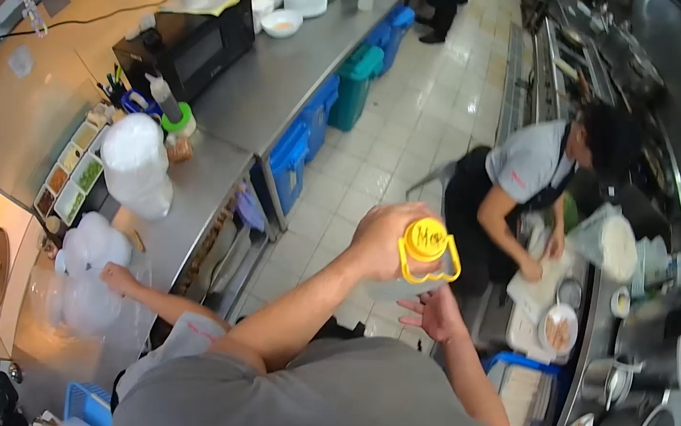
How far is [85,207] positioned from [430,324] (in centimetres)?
109.2

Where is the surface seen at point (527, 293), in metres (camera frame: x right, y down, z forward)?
(0.745, 0.320, 0.983)

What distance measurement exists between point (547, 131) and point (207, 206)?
41.19 inches

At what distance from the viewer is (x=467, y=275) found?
1.377 m

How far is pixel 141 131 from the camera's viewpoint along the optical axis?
1.696 ft

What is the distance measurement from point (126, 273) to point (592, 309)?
4.880 ft

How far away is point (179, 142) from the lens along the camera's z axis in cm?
79.6

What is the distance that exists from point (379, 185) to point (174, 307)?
1.567m

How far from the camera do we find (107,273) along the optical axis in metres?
0.538

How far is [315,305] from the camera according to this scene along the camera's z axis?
1.256 feet

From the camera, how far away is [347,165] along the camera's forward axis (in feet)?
6.399

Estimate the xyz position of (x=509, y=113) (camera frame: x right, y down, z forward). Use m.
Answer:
(1.644, -0.990, 2.446)

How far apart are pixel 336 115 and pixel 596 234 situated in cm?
158.4

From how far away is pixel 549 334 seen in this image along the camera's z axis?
870 mm

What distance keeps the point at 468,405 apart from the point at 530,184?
67.0 cm

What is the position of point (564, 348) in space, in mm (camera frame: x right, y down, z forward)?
(875, 527, 822)

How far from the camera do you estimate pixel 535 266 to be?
910mm

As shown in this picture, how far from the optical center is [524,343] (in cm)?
91.8
